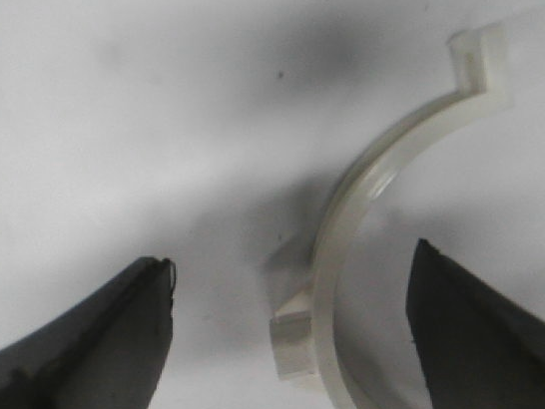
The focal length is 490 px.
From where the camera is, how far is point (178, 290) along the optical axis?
15.1cm

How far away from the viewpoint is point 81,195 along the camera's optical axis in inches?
5.71

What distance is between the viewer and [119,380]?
0.091m

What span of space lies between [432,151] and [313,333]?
0.061 metres

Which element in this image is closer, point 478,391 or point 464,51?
point 478,391

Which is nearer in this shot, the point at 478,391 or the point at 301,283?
the point at 478,391

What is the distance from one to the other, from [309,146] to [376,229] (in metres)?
0.032

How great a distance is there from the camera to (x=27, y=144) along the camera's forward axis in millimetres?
142

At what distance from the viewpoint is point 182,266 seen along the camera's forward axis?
149 mm

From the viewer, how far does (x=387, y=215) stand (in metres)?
0.144

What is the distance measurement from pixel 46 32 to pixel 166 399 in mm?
114

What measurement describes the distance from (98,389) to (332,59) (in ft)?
0.323

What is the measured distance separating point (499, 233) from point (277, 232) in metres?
0.066

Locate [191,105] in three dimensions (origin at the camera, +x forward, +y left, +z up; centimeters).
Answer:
(13.9, 2.3, 2.8)

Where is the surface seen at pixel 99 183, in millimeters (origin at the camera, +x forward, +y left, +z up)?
(144, 50, 6)

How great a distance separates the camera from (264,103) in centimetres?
13.8

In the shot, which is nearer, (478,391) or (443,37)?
(478,391)

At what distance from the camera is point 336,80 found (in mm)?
136

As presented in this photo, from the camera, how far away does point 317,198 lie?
0.144 meters

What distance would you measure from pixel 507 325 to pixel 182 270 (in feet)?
0.310

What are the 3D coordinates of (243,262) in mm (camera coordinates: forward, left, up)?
(148, 9, -17)
